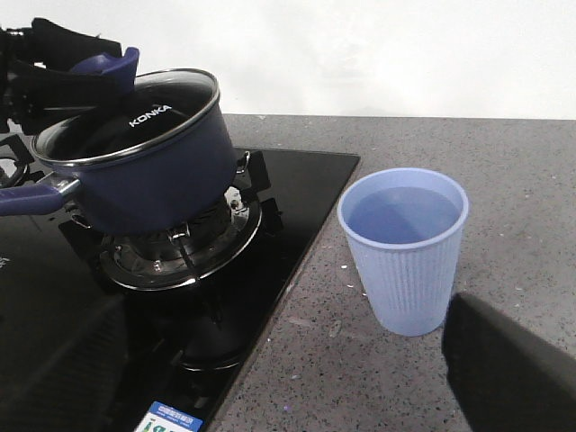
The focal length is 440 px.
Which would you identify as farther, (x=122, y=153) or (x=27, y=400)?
(x=122, y=153)

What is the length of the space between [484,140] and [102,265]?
445 mm

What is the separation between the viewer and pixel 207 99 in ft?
1.265

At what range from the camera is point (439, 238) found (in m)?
0.260

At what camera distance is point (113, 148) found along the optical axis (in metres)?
0.345

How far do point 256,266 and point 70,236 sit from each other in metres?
0.195

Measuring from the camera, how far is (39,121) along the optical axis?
34.3 cm

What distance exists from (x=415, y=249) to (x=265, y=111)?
474 mm

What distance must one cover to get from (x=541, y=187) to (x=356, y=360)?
0.258 metres

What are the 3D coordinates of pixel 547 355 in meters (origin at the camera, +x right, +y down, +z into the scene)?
(0.045, 0.026, 0.077)

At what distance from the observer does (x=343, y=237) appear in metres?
0.438

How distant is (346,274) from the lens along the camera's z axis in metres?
0.397

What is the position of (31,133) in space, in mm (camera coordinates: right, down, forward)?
(-201, -56, 344)

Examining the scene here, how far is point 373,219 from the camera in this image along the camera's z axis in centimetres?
33.3

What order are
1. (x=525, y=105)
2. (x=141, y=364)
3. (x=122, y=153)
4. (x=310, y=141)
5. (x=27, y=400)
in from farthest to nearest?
(x=310, y=141), (x=525, y=105), (x=141, y=364), (x=122, y=153), (x=27, y=400)

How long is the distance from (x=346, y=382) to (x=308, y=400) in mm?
30

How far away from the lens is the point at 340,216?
29.5 centimetres

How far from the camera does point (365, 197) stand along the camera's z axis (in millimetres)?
324

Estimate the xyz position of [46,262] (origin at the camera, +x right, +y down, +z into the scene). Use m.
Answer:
(-0.279, 0.063, 0.506)

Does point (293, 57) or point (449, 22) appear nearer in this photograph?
point (449, 22)

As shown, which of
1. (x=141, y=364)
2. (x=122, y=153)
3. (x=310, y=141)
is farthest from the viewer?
(x=310, y=141)

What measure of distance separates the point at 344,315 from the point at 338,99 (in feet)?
1.148
